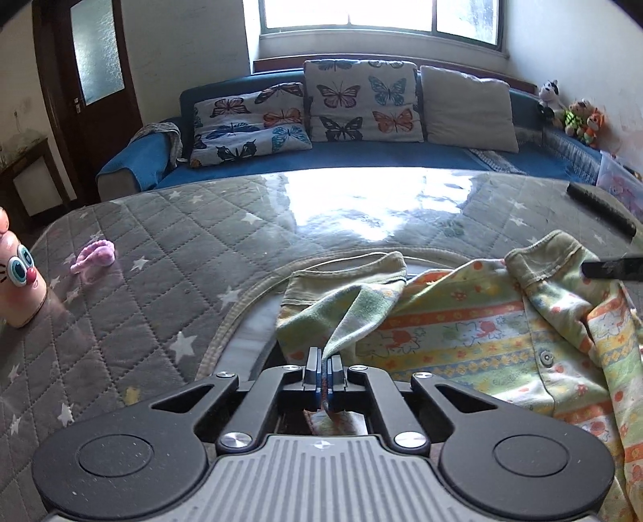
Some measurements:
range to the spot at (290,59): 1.48 m
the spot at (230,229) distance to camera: 0.32 m
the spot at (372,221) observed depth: 0.31 m
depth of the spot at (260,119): 1.34 m
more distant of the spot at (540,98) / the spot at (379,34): The spot at (379,34)
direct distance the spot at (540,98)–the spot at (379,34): 1.26 m
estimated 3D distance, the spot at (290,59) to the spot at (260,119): 0.59 m
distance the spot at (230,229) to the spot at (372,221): 0.16 m
